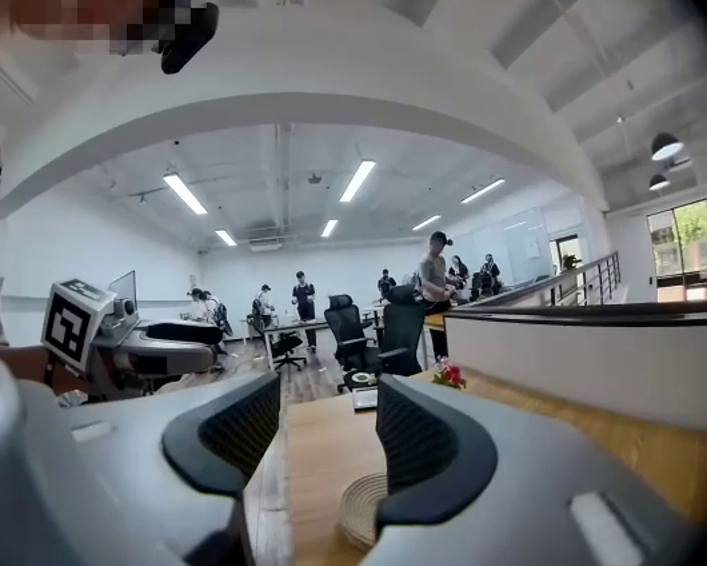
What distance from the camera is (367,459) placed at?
0.43 meters

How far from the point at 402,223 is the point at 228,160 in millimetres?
4912

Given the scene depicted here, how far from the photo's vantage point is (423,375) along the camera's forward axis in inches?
34.89

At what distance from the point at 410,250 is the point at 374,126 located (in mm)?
5286

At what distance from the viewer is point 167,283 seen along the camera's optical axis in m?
3.50

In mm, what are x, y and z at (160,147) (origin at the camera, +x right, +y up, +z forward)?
(-2549, 1873, 1666)

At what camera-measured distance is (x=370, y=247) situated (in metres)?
5.88

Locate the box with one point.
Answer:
(363, 510)

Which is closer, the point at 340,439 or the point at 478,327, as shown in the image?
the point at 340,439

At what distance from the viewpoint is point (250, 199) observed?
3.79m

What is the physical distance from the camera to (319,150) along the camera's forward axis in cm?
295.9

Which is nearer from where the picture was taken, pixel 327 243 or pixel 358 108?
pixel 358 108

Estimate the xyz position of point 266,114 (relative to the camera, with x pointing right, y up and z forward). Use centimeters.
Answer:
(-43.3, 89.8, 80.9)

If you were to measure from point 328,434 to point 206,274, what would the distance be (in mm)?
6137

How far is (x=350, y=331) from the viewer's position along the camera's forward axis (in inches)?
94.32

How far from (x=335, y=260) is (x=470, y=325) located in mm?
4999

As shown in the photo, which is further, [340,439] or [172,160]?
[172,160]

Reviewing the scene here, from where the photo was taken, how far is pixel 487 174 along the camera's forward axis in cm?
437.6
